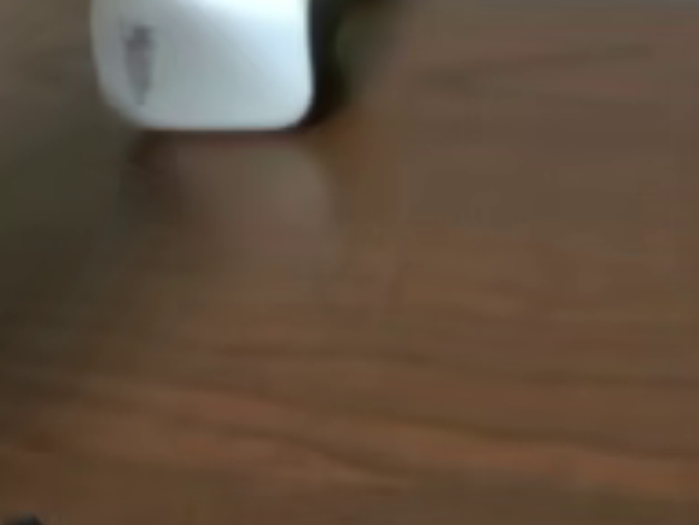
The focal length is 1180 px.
Prompt: how far away is point x=201, y=425 from the camera in this shot
Response: 36.5 cm

Prompt: Looking at this photo, what's the depth of point x=458, y=30?
Response: 56.4 cm

Prompt: Which is farther from the spot the photo was taken from, point x=114, y=45 or point x=497, y=400?
Response: Point x=114, y=45

